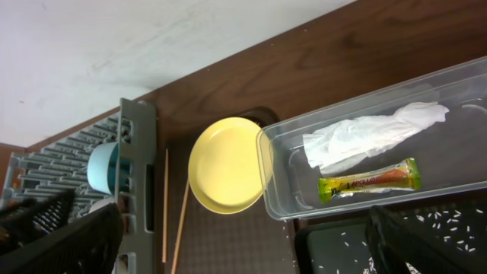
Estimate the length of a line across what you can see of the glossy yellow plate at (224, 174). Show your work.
Physical size ~ 18.8 cm
Opposite edges: (223, 120), (226, 213)
Size in pixels = sqrt((226 - 223)**2 + (213 - 120)**2) = 93 px
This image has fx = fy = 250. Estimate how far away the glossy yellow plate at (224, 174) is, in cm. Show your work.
Distance from the camera = focal length * physical size / size in pixels = 250 * 18.8 / 93 = 50.5 cm
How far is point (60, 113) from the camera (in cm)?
72.6
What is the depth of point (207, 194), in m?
0.50
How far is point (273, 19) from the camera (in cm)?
49.1
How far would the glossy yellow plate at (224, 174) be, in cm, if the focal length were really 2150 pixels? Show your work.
Distance from the camera = focal length * physical size / size in pixels = 2150 * 18.8 / 93 = 434.6 cm
